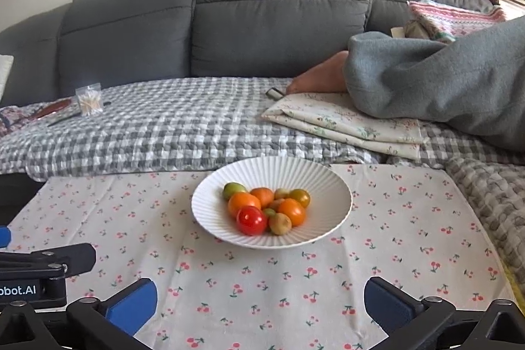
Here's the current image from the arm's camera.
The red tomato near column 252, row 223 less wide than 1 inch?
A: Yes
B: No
B
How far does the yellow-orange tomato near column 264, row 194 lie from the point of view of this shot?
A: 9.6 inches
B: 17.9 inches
B
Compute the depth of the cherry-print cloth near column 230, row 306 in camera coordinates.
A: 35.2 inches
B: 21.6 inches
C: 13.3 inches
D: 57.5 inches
C
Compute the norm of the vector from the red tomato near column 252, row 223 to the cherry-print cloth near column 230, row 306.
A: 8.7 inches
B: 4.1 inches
B
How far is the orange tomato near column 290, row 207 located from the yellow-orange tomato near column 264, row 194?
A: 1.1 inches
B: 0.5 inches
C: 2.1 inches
C
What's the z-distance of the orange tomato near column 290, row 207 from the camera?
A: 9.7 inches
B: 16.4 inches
B
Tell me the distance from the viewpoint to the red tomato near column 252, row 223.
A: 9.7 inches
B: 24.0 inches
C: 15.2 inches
C
